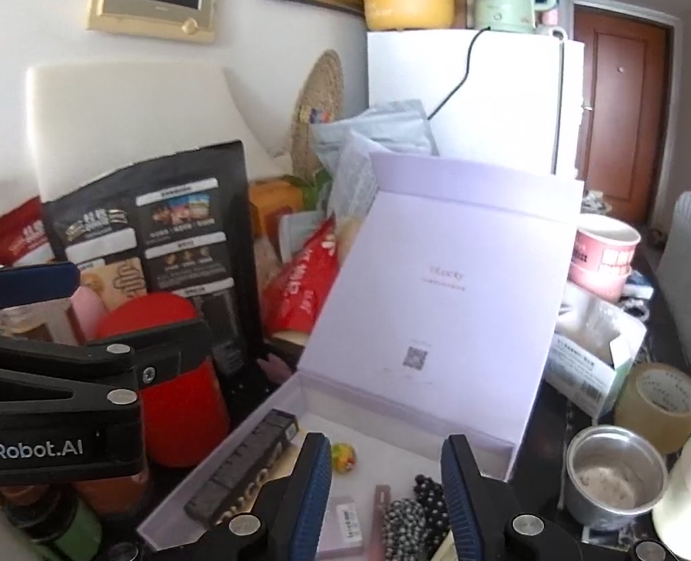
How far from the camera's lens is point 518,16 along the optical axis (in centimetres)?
74.8

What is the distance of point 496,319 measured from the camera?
1.149 ft

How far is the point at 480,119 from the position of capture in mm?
867

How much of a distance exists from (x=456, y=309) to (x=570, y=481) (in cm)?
18.4

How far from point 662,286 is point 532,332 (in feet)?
1.832

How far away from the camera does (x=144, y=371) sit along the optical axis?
10.9 cm

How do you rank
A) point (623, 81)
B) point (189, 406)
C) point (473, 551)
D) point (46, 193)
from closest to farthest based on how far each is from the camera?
point (473, 551), point (189, 406), point (46, 193), point (623, 81)

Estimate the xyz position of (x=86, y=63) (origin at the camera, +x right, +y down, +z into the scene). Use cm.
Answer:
(-32.7, -28.1, 39.5)

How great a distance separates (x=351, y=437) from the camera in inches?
15.17

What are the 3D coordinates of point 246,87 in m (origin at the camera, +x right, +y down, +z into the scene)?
(-0.182, -0.350, 0.679)

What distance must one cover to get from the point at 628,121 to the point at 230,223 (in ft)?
12.343

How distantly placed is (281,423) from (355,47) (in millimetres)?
1018

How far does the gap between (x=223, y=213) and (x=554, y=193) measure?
32.0 centimetres

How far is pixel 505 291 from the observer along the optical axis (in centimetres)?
35.9

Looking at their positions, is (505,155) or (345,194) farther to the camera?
(505,155)

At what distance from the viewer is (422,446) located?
351 millimetres

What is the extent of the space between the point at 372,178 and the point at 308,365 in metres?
0.263

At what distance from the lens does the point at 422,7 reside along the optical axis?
795 mm

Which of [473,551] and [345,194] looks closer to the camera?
[473,551]

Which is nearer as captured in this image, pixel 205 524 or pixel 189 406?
pixel 205 524

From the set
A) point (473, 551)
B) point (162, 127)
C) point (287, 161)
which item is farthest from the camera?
point (287, 161)

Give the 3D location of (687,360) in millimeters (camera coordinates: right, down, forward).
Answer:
(517, 104, 465)

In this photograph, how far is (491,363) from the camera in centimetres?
33.3
